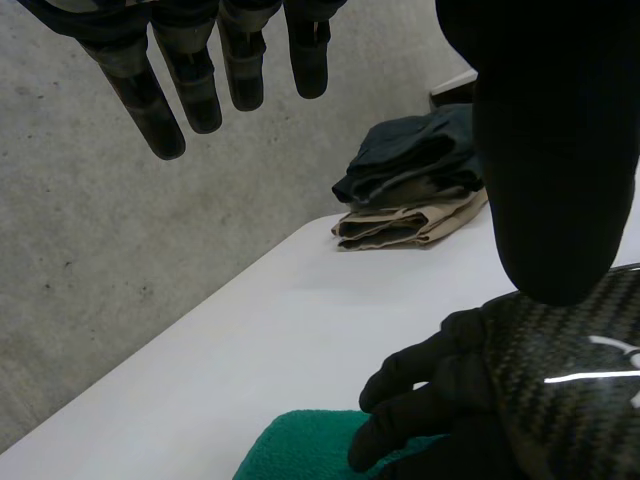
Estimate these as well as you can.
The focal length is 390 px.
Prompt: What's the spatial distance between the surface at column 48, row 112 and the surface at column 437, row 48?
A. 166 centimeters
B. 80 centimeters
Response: A

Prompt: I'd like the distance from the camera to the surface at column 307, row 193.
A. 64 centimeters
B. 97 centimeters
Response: B

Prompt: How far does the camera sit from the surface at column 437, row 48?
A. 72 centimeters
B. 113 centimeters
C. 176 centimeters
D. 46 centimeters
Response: C

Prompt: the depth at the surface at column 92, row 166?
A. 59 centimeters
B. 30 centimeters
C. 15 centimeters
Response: A

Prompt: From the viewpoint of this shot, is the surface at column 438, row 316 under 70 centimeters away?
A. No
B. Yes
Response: B

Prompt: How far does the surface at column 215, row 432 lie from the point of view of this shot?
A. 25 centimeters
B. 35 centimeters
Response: B

